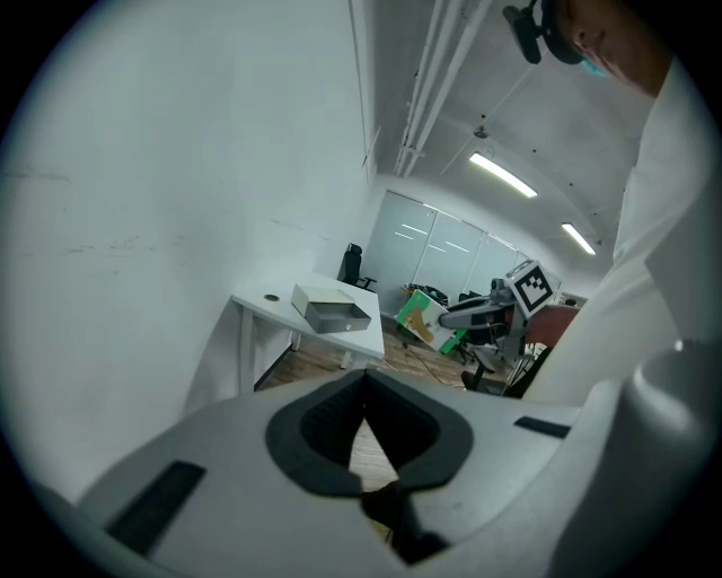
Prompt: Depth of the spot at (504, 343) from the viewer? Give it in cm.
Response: 22.6

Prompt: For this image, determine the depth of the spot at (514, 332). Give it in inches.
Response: 8.2

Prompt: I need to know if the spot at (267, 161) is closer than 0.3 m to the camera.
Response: nope

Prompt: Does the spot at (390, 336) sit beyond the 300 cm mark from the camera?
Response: nope

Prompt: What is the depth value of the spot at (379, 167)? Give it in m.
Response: 2.949

